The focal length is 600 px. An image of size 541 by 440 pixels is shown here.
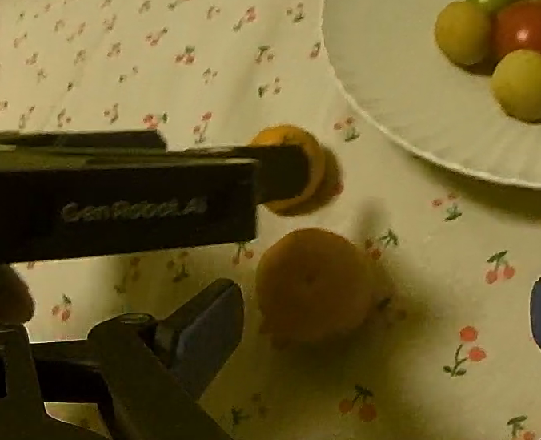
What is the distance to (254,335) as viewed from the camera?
229 millimetres

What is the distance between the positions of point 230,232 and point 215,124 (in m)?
0.152

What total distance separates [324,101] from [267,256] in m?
0.098

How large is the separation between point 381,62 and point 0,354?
7.86 inches

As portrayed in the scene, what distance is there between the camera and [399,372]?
20.0 cm

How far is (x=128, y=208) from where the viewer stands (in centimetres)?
13.4

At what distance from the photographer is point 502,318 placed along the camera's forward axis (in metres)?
0.194

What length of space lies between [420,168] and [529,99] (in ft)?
0.177

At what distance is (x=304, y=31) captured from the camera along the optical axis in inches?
12.26

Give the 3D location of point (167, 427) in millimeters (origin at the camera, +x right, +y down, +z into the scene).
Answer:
(-13, 26, 71)

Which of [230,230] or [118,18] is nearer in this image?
[230,230]

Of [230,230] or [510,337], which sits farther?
[510,337]

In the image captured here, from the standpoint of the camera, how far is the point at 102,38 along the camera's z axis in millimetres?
385

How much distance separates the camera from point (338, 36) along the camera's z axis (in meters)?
0.246

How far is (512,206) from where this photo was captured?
0.212 m

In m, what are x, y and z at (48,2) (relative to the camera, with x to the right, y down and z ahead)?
(-0.192, -0.171, 0.453)

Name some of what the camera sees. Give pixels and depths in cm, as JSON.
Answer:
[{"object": "white ribbed plate", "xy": [387, 9], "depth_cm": 26.0}]

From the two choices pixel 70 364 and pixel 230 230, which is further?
pixel 230 230
